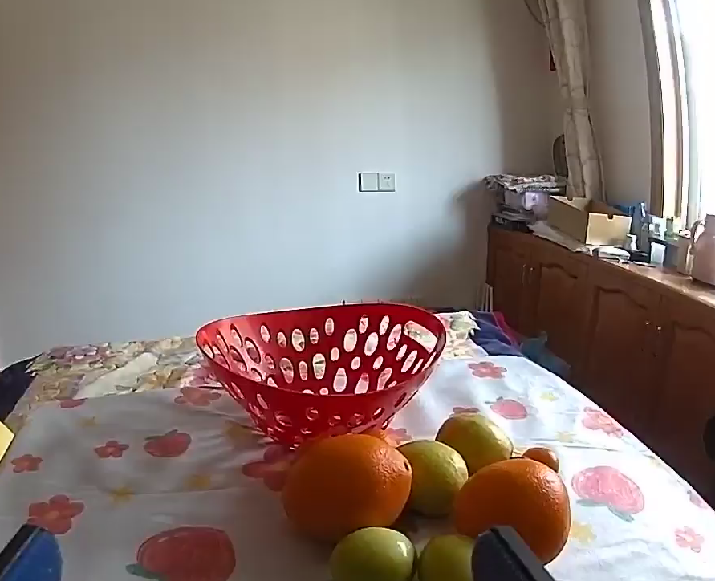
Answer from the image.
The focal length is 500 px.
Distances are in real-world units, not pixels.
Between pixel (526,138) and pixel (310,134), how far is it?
My estimate is 3.7 feet.

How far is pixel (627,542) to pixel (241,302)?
Around 6.8 feet, point to point.

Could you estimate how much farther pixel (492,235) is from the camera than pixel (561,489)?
7.0 feet more distance.

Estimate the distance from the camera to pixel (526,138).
Roughly 7.9 feet.

